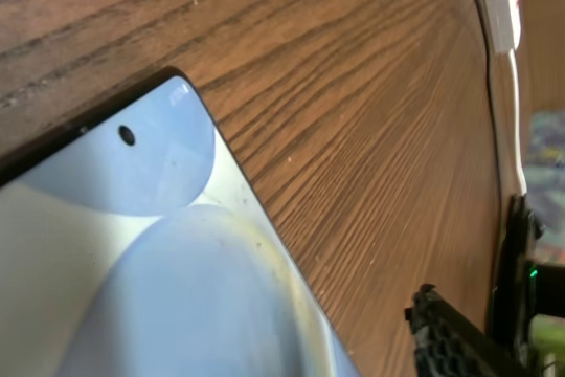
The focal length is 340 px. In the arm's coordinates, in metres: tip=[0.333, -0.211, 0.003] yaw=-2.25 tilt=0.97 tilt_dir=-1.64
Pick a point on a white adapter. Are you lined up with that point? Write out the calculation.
White adapter: at (503, 25)
Spot straight below the gripper: (273, 300)
Gap right in the image ≈ 0.376 m
Gap up in the image ≈ 0.243 m
Image right, in the arm's axes = (cos(yaw), sin(yaw)) = (cos(-2.25), sin(-2.25)) = (-0.628, -0.778)
Image up, in the arm's axes = (-sin(yaw), cos(yaw)) = (0.778, -0.628)
Move = gap right × image right + gap up × image up = 0.376 × (-0.628, -0.778) + 0.243 × (0.778, -0.628) = (-0.047, -0.445) m
Target = tip + move = (0.333, -0.211) + (-0.047, -0.445) = (0.286, -0.656) m
Length of the move = √((-0.047)² + (-0.445)²) = 0.447 m
Lined up (within 0.02 m)? 0.447 ≥ 0.02, so no
